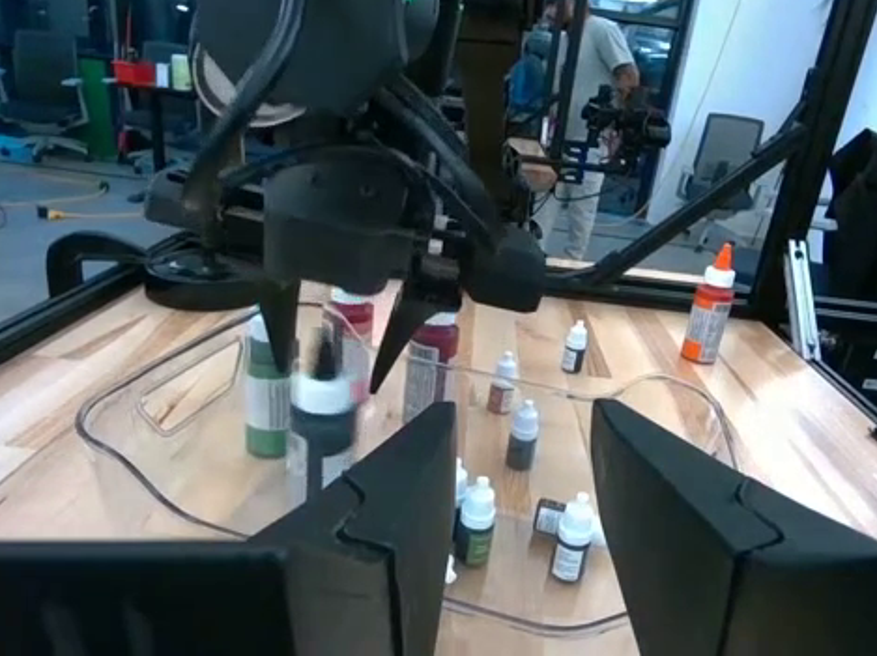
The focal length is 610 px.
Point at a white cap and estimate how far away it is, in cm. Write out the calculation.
Location: (479, 499)
Opposite edges: (478, 477), (478, 529)
Span in pixels = 529 − 477 = 52 px
True span ≈ 2.7 cm
Distance = focal length × true span / span in pixels = 610 × 2.7 / 52 = 31.7 cm
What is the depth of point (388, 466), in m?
0.078
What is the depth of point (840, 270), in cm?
220.2
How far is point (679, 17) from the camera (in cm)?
414.8
